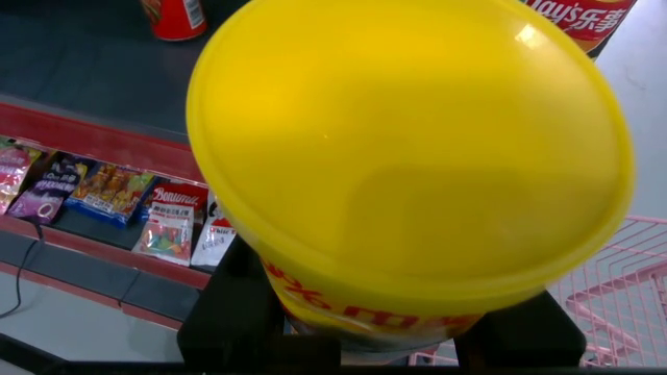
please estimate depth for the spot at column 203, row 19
I'd estimate 16.4in.

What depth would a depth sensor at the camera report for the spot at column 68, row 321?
It's 42.0in away.

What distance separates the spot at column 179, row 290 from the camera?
I'd estimate 41.3in.

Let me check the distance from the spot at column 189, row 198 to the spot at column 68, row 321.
The distance is about 29.0in.

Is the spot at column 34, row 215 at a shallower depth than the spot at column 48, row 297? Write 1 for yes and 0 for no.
1

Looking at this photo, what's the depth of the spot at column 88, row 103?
Maybe 14.0in.

